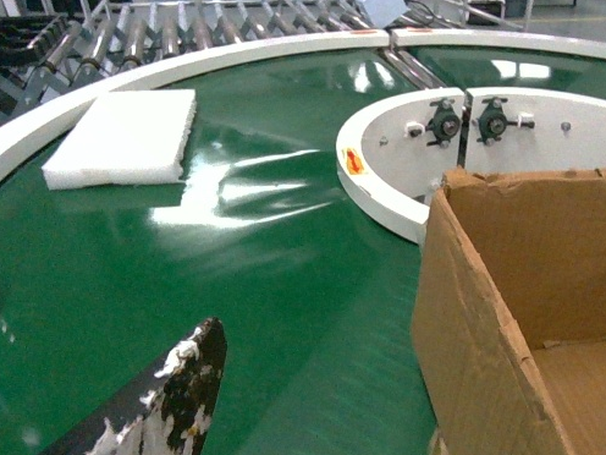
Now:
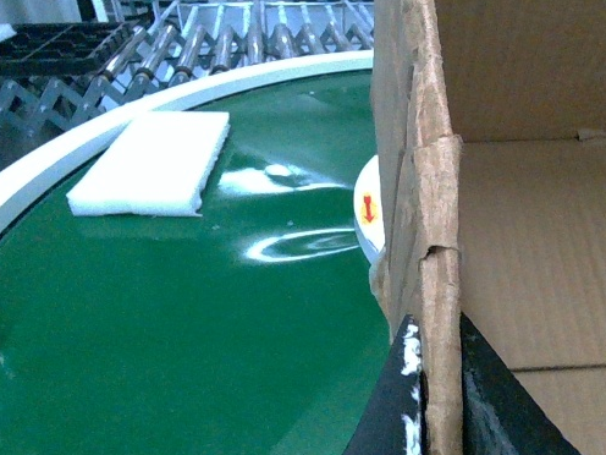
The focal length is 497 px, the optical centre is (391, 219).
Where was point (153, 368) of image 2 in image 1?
[165, 314]
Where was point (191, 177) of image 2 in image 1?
[170, 146]
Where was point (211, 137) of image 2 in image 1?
[182, 112]
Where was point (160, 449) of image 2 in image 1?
hidden
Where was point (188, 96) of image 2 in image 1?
[147, 77]
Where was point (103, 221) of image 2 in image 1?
[81, 194]
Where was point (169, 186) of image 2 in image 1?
[146, 156]
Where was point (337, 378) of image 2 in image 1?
[349, 306]
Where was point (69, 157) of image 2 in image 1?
[32, 136]
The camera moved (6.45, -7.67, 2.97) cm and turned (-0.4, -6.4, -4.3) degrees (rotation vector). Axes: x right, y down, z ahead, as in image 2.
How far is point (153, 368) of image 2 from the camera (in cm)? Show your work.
In image 1: (165, 314)
Lens distortion: small
Corrected for the turn = (165, 314) rotated by (0.4, 6.4, 4.3) degrees = (223, 292)
Disparity in y = 292 - 368 = -76 px
Pixels from centre = 292 - 219 = 73 px
Depth = (focal length × move down - pixels from centre × move ahead) / disparity = (497 × (-7.67) - 73 × 2.97) / (-76) = (-3811.99 - 216.81) / (-76) = -4028.8 / (-76) = 53.0 cm
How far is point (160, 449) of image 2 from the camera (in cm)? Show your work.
In image 1: hidden, so can't triangulate
Estimated depth ≈ 44.8 cm
